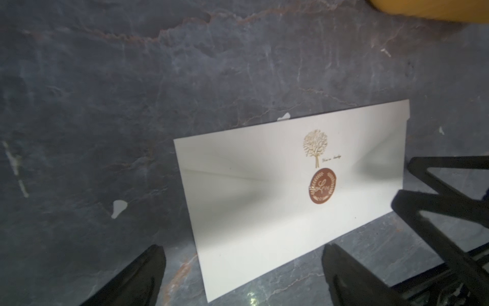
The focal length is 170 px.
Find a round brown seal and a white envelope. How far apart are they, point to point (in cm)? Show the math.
Round brown seal: pixel (323, 183), depth ~ 14.9 cm
White envelope: pixel (258, 221), depth ~ 13.1 cm
Offset across the image ~ 6.3 cm
Depth offset = 14.9 - 13.1 = 1.8 cm
Total distance = sqrt(offset across the image**2 + depth offset**2) = sqrt(6.3**2 + 1.8**2) = 6.6 cm
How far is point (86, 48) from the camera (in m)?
0.081
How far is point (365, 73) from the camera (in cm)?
14.5
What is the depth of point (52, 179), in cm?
8.4
